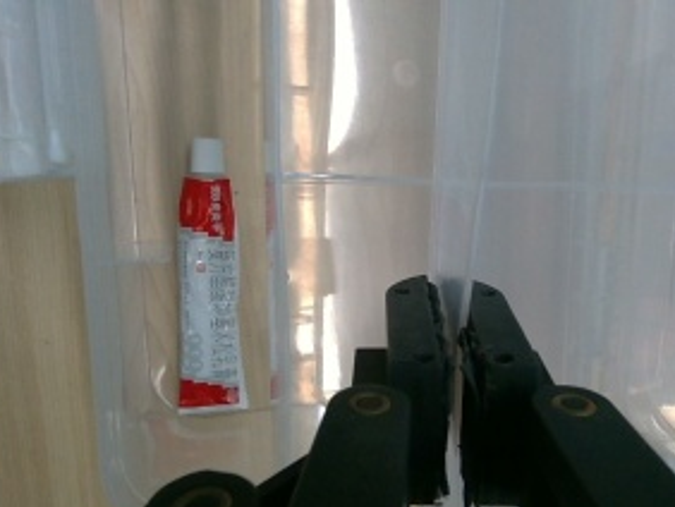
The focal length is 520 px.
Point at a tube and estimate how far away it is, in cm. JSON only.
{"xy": [209, 307], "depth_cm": 24.9}
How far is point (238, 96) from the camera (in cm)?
25.7
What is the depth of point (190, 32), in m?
0.25
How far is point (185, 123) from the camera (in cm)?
25.0
